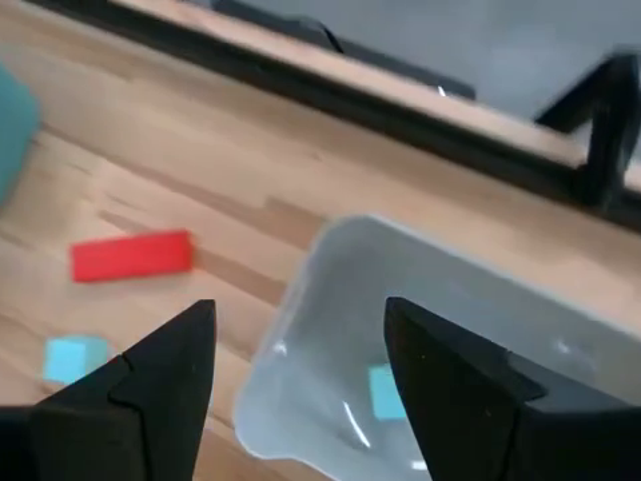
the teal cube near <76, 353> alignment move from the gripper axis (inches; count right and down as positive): (-6, 5)
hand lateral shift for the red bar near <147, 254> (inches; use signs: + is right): -4
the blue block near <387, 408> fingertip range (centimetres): 18
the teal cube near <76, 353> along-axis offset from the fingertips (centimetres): 16
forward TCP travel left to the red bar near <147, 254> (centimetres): 20
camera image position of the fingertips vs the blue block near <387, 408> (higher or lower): higher
